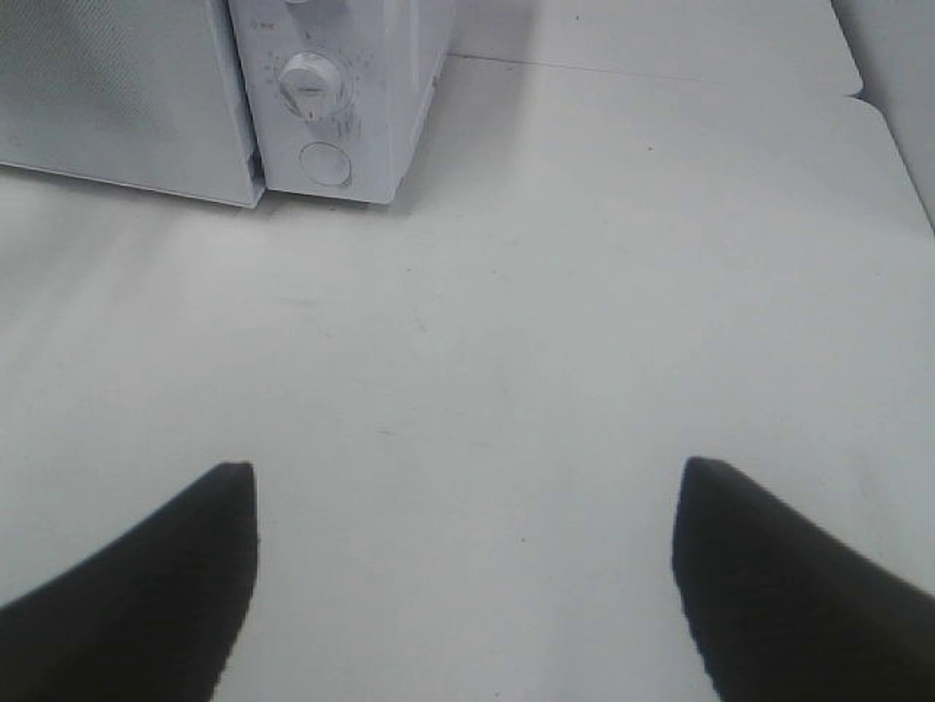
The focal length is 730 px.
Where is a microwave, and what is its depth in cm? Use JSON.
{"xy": [225, 101], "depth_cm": 47.5}
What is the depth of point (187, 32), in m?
0.444
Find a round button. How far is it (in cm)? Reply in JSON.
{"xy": [326, 164], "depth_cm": 50.1}
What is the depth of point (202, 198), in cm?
54.1
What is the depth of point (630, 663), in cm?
33.9
